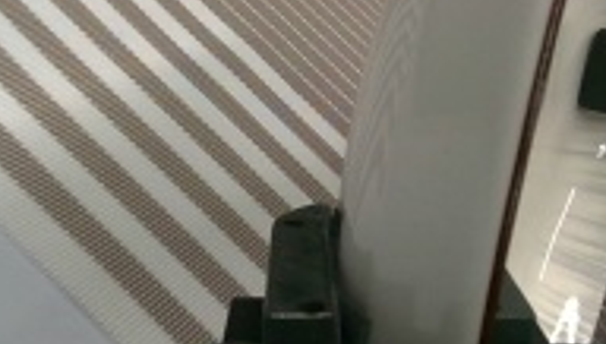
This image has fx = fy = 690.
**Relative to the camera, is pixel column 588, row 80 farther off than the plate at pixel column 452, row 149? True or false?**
true

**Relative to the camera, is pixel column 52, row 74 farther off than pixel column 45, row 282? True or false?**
true

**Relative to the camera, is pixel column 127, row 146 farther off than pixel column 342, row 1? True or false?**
false

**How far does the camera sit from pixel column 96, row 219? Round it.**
around 0.22 m

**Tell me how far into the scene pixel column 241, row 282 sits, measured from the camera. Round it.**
around 0.23 m

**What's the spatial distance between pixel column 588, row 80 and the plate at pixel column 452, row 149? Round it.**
around 0.15 m

